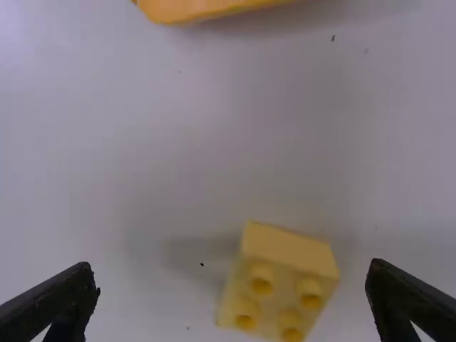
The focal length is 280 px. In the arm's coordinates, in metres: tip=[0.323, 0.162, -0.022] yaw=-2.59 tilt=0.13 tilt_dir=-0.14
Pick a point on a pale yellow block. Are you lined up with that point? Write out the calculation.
Pale yellow block: at (279, 284)
Spot straight below the gripper: (230, 276)
Gap right in the image: about 0.016 m
Gap up in the image: about 0.002 m
Image right, in the arm's axes = (cos(yaw), sin(yaw)) = (cos(-2.59), sin(-2.59)) = (-0.852, -0.524)
Image up, in the arm's axes = (-sin(yaw), cos(yaw)) = (0.524, -0.852)
Move = gap right * image right + gap up * image up = 0.016 * (-0.852, -0.524) + 0.002 * (0.524, -0.852) = (-0.013, -0.010) m
Goal = tip + move = (0.323, 0.162) + (-0.013, -0.010) = (0.310, 0.152) m
Distance to move = sqrt((-0.013)^2 + (-0.010)^2) = 0.016 m
Lined up (within 0.02 m)? 0.016 < 0.02, so yes
